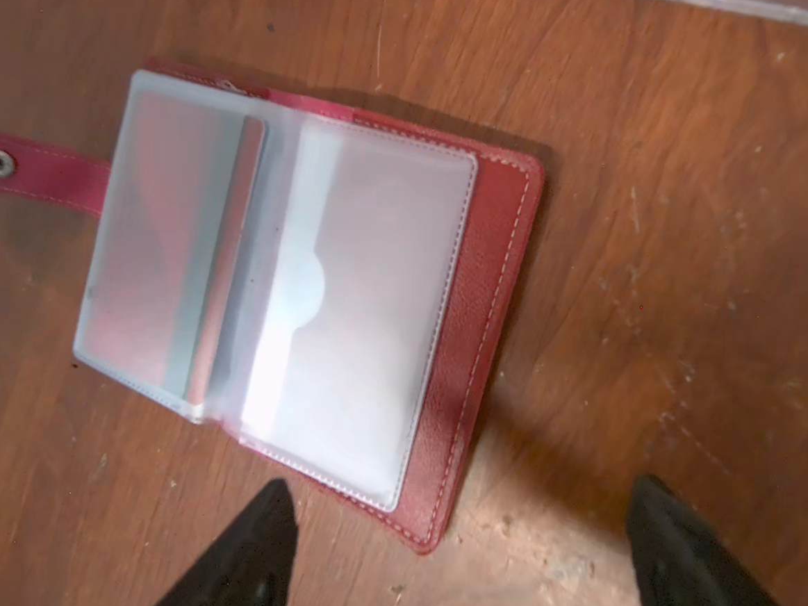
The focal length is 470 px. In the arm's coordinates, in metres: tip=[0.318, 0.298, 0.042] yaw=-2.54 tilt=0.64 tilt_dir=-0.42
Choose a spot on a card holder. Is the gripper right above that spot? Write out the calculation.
Card holder: pixel (499, 292)
Spot straight below the gripper: (500, 444)
Offset right in the image ≈ 0.002 m
Offset up in the image ≈ 0.038 m
Image right, in the arm's axes = (cos(yaw), sin(yaw)) = (cos(-2.54), sin(-2.54)) = (-0.824, -0.566)
Image up, in the arm's axes = (-sin(yaw), cos(yaw)) = (0.566, -0.824)
Move = offset right × image right + offset up × image up = 0.002 × (-0.824, -0.566) + 0.038 × (0.566, -0.824) = (0.020, -0.032) m
New position = tip + move = (0.318, 0.298) + (0.020, -0.032) = (0.338, 0.266) m
Distance to move = √(0.020² + (-0.032)²) = 0.038 m
Lined up (within 0.02 m)? 0.038 ≥ 0.02, so no
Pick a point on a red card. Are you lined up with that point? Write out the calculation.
Red card: pixel (160, 233)
Spot straight below the gripper: (500, 444)
Offset right in the image ≈ -0.109 m
Offset up in the image ≈ 0.055 m
Image right, in the arm's axes = (cos(yaw), sin(yaw)) = (cos(-2.54), sin(-2.54)) = (-0.824, -0.566)
Image up, in the arm's axes = (-sin(yaw), cos(yaw)) = (0.566, -0.824)
Move = offset right × image right + offset up × image up = -0.109 × (-0.824, -0.566) + 0.055 × (0.566, -0.824) = (0.121, 0.016) m
New position = tip + move = (0.318, 0.298) + (0.121, 0.016) = (0.439, 0.314) m
Distance to move = √(0.121² + 0.016²) = 0.122 m
Lined up (within 0.02 m)? 0.122 ≥ 0.02, so no
